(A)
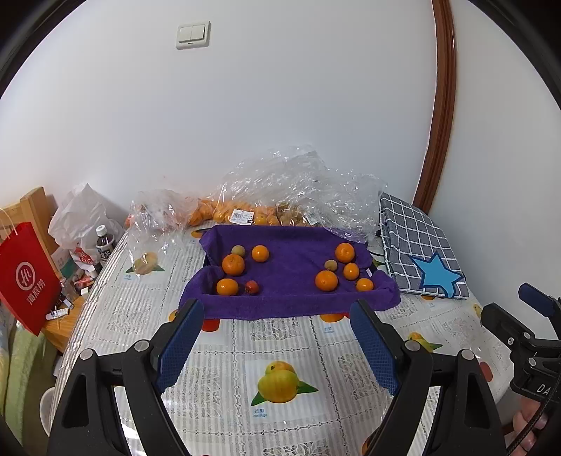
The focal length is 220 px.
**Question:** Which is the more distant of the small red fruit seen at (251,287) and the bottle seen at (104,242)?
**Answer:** bottle

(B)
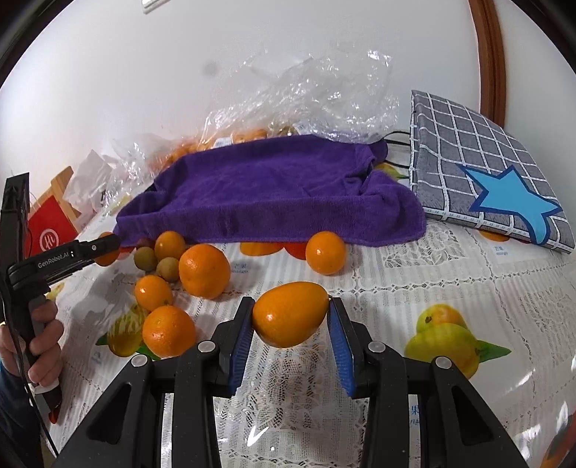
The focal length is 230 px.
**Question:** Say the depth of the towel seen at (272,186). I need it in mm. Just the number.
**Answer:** 289

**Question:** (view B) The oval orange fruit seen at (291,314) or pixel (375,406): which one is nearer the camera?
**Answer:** pixel (375,406)

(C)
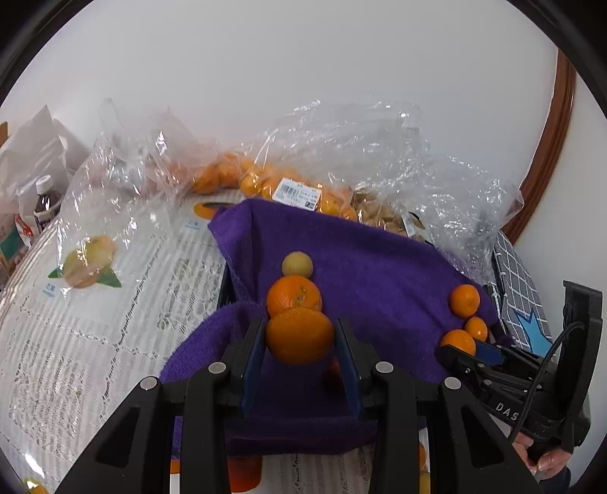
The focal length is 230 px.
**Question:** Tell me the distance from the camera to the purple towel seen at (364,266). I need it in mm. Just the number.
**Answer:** 264

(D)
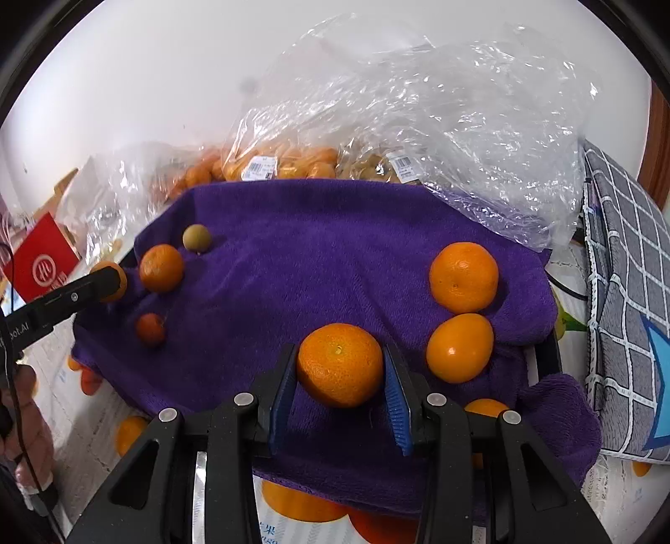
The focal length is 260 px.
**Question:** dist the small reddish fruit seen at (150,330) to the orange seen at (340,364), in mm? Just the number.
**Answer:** 134

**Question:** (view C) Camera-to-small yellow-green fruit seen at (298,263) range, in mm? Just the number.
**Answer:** 199

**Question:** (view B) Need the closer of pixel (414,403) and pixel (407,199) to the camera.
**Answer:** pixel (414,403)

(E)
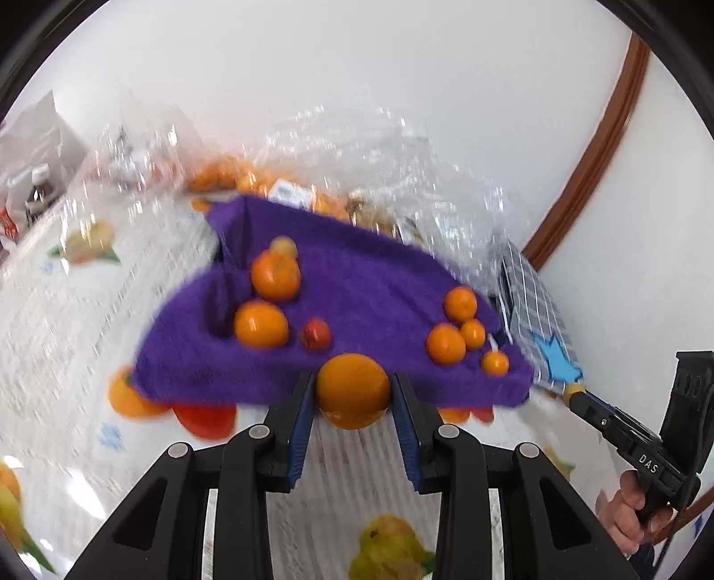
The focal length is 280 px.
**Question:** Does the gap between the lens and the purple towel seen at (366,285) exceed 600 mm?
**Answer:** no

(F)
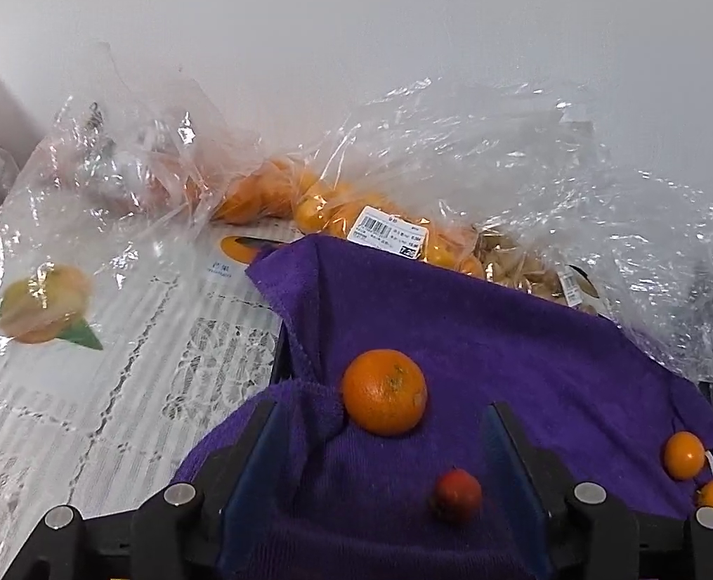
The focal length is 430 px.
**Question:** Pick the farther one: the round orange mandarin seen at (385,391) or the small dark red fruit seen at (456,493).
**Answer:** round orange mandarin

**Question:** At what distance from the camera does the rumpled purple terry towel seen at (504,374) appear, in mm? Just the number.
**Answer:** 274

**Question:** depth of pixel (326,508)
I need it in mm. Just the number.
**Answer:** 160

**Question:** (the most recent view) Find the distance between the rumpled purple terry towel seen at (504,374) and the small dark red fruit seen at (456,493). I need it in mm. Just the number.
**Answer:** 131

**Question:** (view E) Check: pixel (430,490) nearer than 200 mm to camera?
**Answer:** yes

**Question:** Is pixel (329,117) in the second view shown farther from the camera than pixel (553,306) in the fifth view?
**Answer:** no

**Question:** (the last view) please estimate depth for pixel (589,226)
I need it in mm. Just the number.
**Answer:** 361

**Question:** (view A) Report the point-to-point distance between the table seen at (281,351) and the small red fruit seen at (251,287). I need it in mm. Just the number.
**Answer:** 118

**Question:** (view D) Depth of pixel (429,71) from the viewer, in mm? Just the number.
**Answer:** 175

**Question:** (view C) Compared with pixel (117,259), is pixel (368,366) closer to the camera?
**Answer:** yes

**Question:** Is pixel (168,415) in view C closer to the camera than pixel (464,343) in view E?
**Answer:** yes

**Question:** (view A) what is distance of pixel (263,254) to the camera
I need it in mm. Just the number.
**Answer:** 426

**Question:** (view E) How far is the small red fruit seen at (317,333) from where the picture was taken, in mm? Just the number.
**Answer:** 192

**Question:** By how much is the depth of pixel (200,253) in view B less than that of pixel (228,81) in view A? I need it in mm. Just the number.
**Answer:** 279

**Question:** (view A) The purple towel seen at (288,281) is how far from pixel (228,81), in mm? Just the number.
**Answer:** 519

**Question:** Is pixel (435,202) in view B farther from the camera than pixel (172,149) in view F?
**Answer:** no

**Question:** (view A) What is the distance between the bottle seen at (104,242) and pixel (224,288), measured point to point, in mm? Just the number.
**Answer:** 379

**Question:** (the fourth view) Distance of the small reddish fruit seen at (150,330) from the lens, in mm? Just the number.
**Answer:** 138

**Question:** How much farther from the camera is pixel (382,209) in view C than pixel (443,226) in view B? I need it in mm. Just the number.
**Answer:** 137

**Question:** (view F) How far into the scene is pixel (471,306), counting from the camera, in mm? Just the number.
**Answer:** 301

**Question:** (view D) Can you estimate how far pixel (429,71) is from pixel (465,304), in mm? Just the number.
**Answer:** 224

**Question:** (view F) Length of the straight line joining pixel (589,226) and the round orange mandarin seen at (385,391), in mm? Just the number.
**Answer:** 288

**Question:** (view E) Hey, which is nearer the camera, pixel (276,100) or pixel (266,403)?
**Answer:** pixel (266,403)

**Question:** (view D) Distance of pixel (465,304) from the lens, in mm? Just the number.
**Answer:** 128

